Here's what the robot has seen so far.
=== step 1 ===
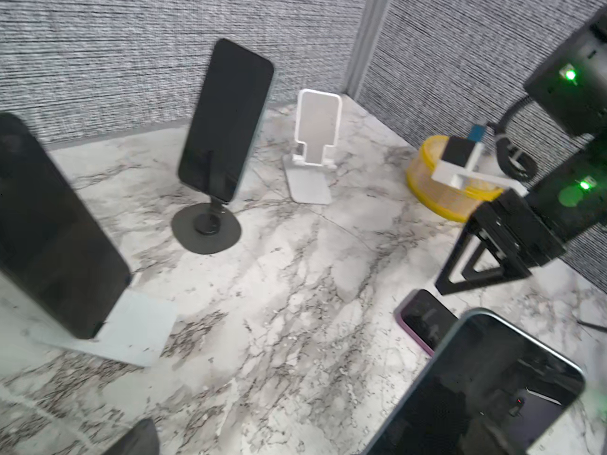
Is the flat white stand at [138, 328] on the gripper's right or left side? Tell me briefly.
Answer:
Left!
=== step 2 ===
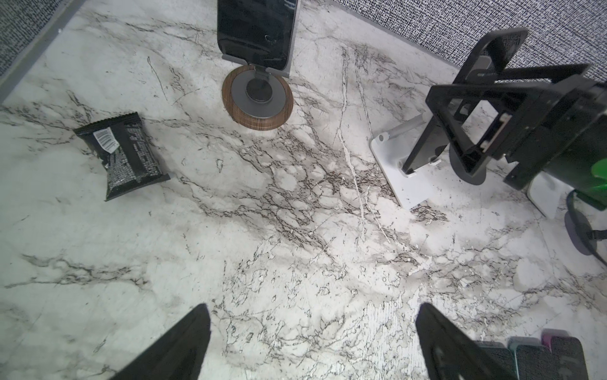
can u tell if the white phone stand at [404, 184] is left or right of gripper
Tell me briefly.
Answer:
Looks like right.
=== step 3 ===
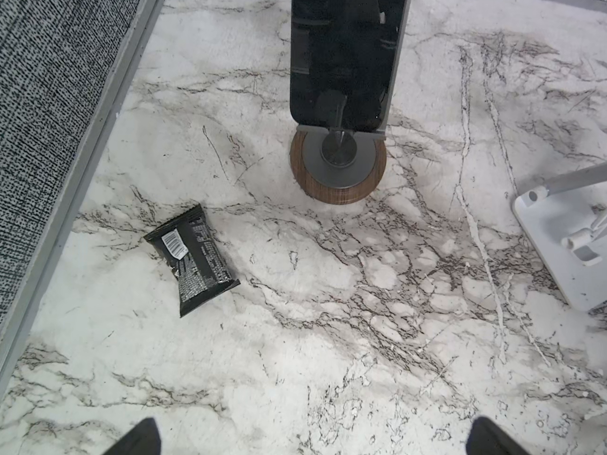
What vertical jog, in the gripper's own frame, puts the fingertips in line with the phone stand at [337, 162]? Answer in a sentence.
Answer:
Move 2.8 cm up.
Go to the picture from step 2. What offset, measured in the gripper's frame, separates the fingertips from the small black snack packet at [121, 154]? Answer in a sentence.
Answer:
Go 18.2 cm left, 2.8 cm up and 14.1 cm forward.
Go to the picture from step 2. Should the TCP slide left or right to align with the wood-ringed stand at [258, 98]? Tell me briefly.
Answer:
Left, I think.
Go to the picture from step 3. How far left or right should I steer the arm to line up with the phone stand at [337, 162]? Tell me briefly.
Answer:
2.8 cm right.
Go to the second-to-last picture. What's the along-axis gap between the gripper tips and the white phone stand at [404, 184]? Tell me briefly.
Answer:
Something like 22.5 cm.
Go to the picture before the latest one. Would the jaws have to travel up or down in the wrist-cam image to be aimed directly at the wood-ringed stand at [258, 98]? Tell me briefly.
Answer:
Up, in the camera frame.
